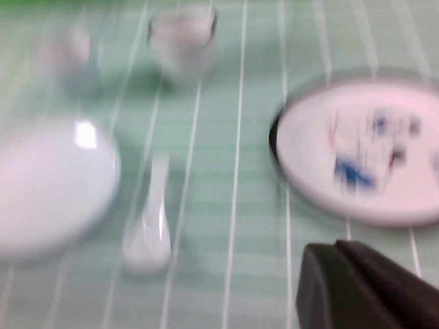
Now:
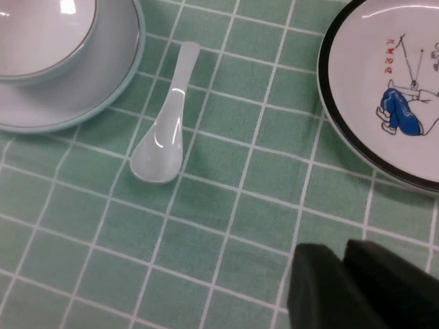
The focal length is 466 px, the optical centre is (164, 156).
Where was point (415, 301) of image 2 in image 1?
on the gripper
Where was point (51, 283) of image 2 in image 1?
out of view
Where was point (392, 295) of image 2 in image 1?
on the gripper
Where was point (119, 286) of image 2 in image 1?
out of view
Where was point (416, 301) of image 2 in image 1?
on the gripper
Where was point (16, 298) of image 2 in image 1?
out of view
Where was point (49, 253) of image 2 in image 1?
out of view
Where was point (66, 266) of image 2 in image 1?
out of view
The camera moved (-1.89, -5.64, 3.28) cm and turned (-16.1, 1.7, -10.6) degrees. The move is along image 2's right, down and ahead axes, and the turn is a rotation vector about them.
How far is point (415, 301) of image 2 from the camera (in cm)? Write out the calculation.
In image 1: it moves with the camera, so can't triangulate
Depth by eye: about 8.3 cm
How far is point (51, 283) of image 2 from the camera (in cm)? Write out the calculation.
In image 1: out of view, so can't triangulate
Depth by eye: about 35.3 cm
